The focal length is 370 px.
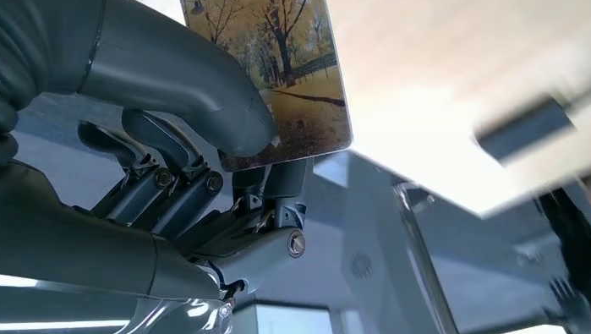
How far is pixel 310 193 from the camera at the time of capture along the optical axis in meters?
1.93

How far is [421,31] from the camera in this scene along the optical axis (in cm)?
25.5

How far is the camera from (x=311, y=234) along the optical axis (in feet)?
7.42

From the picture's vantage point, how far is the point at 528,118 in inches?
13.33

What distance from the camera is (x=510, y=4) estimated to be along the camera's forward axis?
0.25 metres

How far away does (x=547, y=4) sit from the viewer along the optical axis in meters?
0.25

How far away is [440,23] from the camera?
0.825 ft

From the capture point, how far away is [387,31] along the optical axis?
250 mm

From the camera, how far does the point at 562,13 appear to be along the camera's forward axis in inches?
10.32
